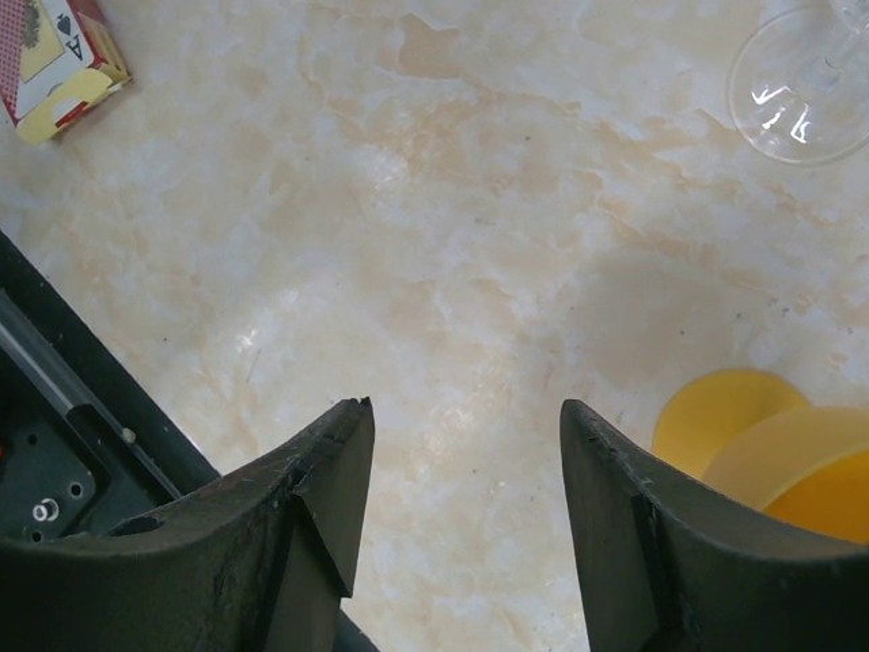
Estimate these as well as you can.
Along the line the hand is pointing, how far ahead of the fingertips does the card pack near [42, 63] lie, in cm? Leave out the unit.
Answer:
23.1
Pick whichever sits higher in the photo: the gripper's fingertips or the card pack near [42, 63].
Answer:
The card pack near [42, 63]
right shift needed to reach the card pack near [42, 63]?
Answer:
No
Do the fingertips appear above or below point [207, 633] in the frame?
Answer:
Above
